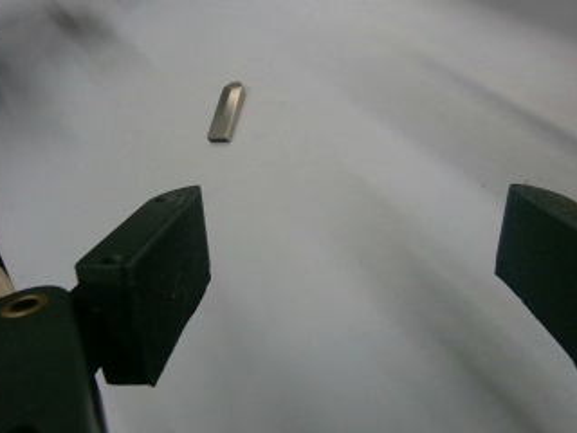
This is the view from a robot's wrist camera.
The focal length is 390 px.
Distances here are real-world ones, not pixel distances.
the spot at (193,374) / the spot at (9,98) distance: 26.8 centimeters
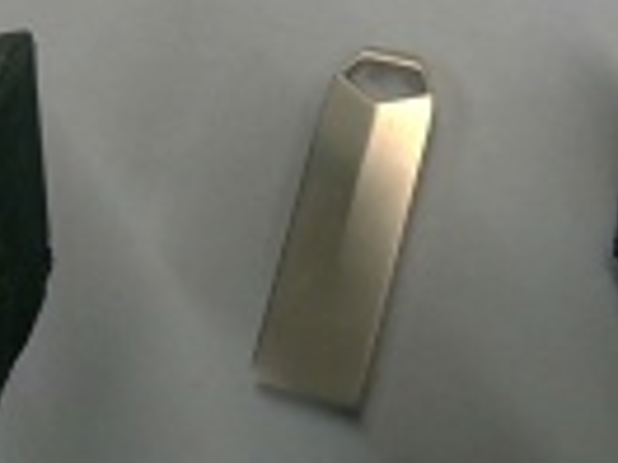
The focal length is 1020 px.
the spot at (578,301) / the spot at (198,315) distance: 4.1 centimeters
